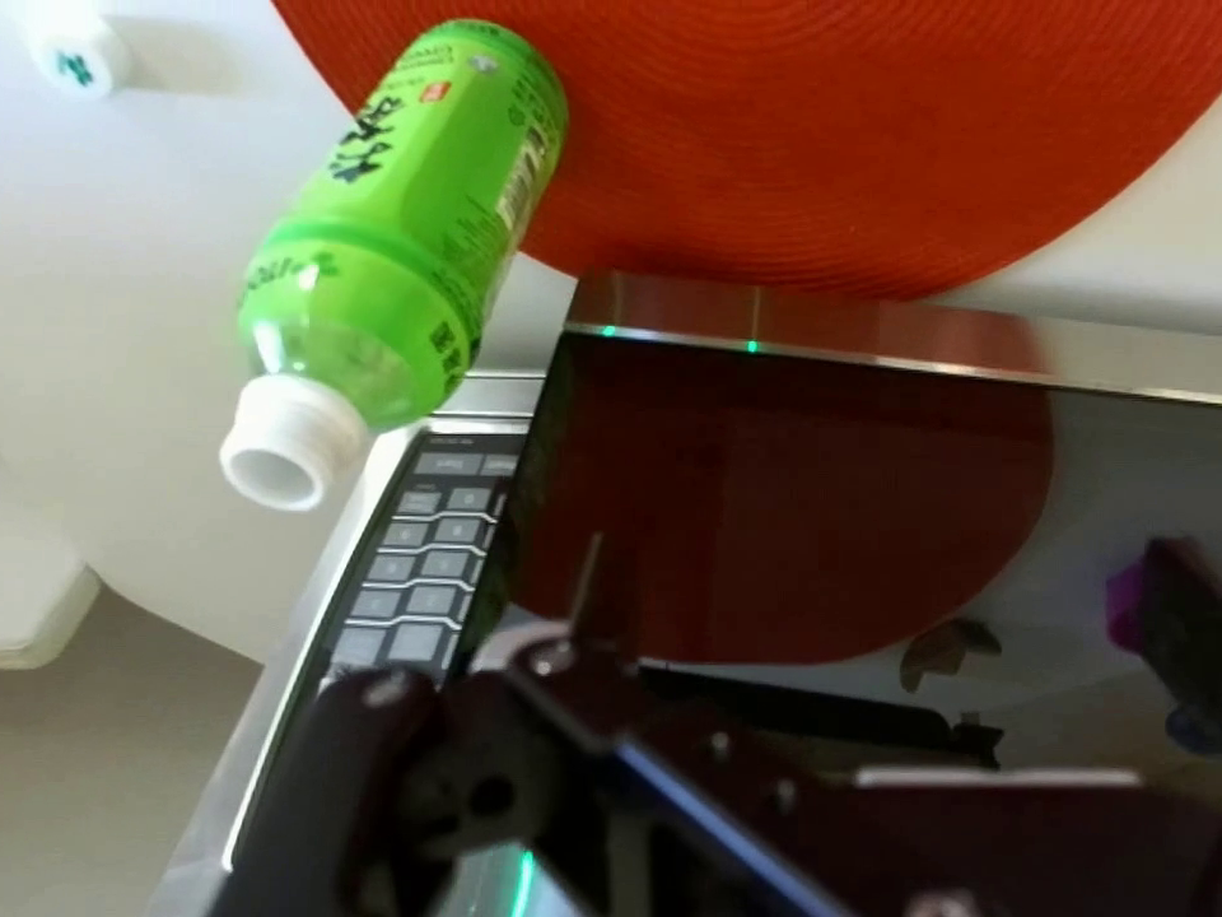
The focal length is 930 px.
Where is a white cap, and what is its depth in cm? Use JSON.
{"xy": [294, 443], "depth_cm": 24.0}
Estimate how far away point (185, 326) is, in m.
0.491
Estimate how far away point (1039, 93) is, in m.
0.353
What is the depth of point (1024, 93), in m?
0.354
